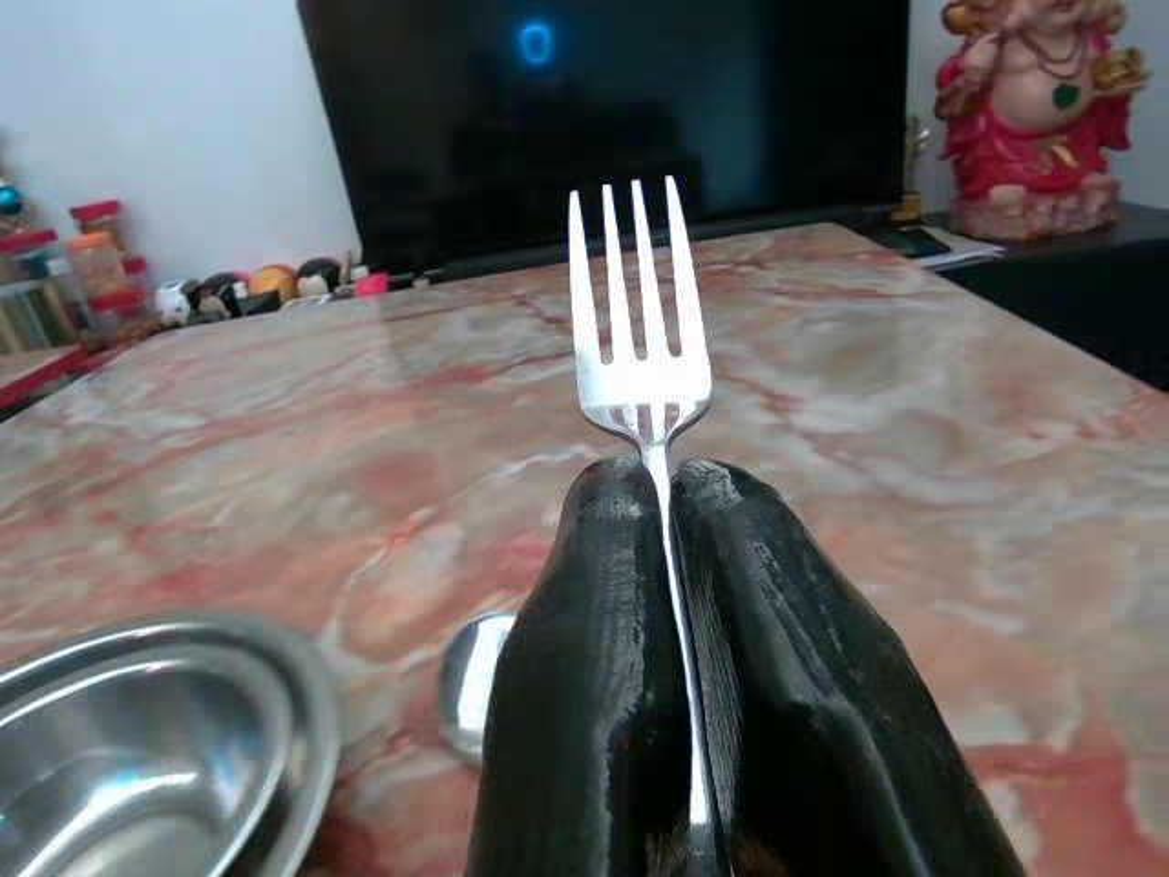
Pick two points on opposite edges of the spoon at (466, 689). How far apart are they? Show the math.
Real size ≈ 4.9 cm
Endpoints: (453, 750), (484, 615)
Size in pixels = sqrt((484 - 453)^2 + (750 - 615)^2) = 139 px
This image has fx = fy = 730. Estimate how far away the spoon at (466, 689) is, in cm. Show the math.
Depth = focal length * real size / size in pixels = 730 * 4.9 / 139 = 25.7 cm
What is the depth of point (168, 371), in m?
0.774
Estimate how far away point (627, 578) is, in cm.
6.9
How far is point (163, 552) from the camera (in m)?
0.415
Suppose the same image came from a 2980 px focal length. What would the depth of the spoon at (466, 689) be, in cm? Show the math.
Depth = focal length * real size / size in pixels = 2980 * 4.9 / 139 = 105.1 cm
